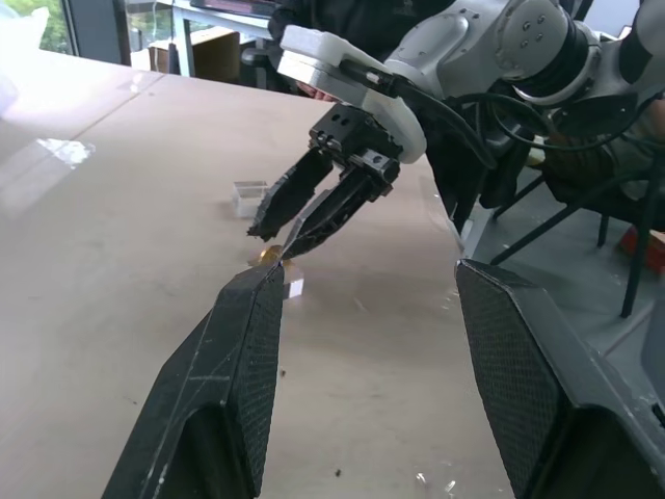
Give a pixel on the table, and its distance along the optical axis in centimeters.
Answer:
(115, 199), 32.8 centimeters

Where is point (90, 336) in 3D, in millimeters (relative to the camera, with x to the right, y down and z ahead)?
(-130, 49, 217)

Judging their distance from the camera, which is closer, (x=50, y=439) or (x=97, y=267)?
(x=50, y=439)

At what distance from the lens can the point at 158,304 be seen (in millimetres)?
244

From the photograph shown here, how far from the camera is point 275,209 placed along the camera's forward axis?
0.265 meters

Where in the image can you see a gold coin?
(270, 254)

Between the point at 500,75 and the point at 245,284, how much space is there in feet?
0.910

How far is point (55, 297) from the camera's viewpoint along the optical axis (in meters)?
0.234

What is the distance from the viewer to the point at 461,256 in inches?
13.49

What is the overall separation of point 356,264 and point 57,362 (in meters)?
0.190

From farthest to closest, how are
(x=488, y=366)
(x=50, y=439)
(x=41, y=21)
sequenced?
1. (x=41, y=21)
2. (x=50, y=439)
3. (x=488, y=366)

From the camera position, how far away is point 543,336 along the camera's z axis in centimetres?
6.5

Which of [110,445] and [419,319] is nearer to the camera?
[110,445]

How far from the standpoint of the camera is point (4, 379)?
18.8 centimetres

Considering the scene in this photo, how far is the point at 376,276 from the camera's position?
0.977 ft

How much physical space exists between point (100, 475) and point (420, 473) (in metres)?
0.135

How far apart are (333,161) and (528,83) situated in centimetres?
16.5

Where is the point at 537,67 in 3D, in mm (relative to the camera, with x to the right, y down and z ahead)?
(142, -124, 287)

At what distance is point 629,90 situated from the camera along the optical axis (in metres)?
0.290
